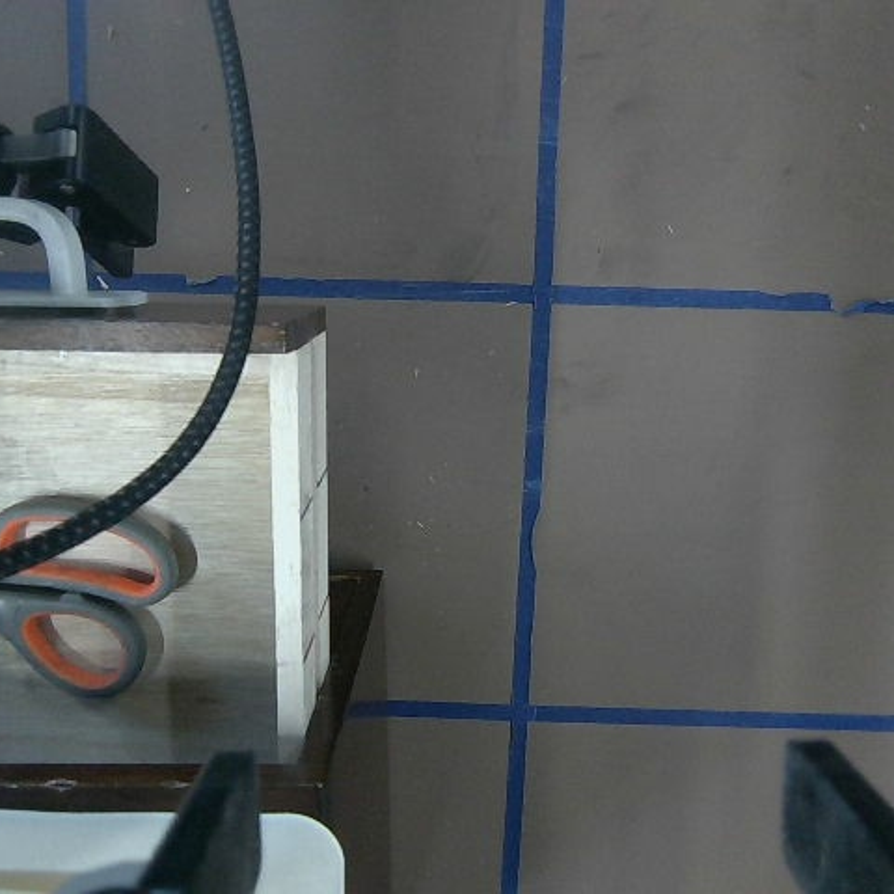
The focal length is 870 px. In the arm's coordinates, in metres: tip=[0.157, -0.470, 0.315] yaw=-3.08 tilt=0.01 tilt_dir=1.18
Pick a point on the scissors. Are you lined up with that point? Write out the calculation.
Scissors: pixel (71, 615)
Where the gripper would land: (479, 491)
Error right in the image ≈ -0.172 m
Error up in the image ≈ -0.027 m
Image right, in the arm's axes = (cos(yaw), sin(yaw)) = (cos(-3.08), sin(-3.08)) = (-0.998, -0.062)
Image up, in the arm's axes = (-sin(yaw), cos(yaw)) = (0.062, -0.998)
Move = error right * image right + error up * image up = -0.172 * (-0.998, -0.062) + (-0.027) * (0.062, -0.998) = (0.170, 0.038) m
New position = tip + move = (0.157, -0.470) + (0.170, 0.038) = (0.327, -0.432) m
Distance to move = sqrt(0.170^2 + 0.038^2) = 0.174 m
Lined up (within 0.02 m)? 0.174 >= 0.02, so no
